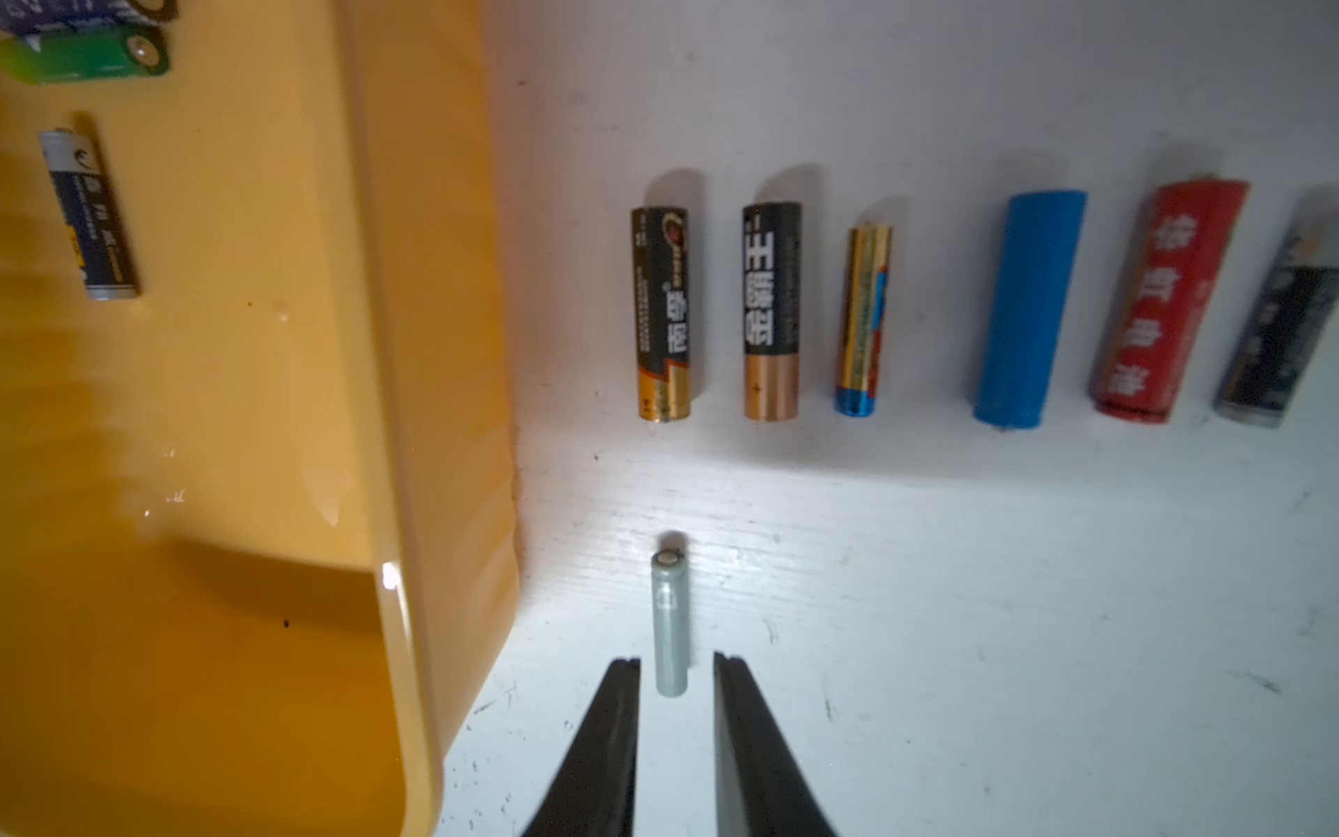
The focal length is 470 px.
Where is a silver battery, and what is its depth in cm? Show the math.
Position in the image: (671, 624)
Edges: (668, 549), (673, 696)
Apparent span = sqrt((673 - 668)**2 + (696 - 549)**2) = 147 px
Physical span ~ 4.4 cm
Depth = focal length * physical span / apparent span = 470 * 4.4 / 147 = 14.1 cm
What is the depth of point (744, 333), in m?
0.115
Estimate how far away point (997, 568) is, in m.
0.129
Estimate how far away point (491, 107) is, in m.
0.117
